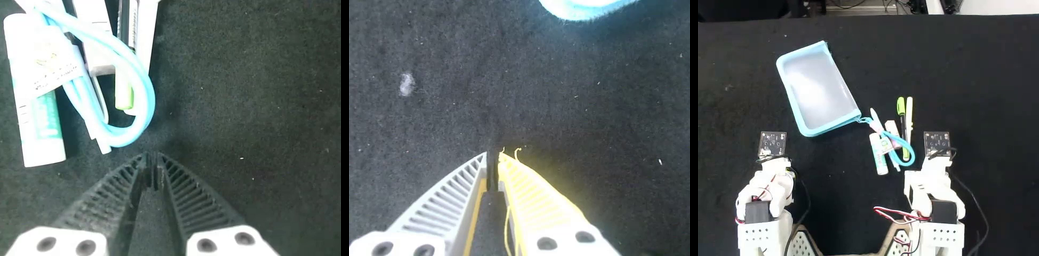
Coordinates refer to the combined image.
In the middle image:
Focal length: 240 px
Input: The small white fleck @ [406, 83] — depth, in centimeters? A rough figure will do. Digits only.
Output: 15
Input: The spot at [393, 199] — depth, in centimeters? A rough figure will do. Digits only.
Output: 14
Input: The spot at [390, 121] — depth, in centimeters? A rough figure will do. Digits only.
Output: 15
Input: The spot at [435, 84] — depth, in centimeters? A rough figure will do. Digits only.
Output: 15
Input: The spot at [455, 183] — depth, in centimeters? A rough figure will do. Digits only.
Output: 10
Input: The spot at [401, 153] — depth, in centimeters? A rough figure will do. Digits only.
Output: 15
